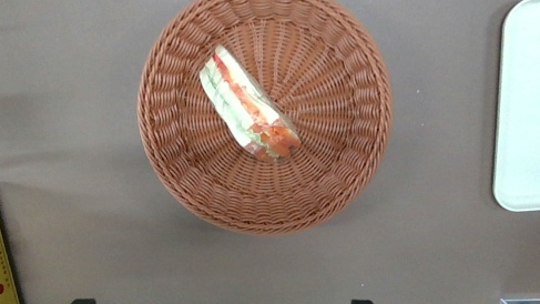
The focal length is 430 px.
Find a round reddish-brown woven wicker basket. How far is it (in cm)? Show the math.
Location: (308, 52)
Endpoints: (138, 107), (390, 107)
Size in pixels = 390 - 138 = 252 px
True size: about 29.1 cm
Distance = focal length * true size / size in pixels = 430 * 29.1 / 252 = 49.7 cm
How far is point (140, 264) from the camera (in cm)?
61.2
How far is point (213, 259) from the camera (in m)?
0.61
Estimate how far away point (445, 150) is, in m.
0.56
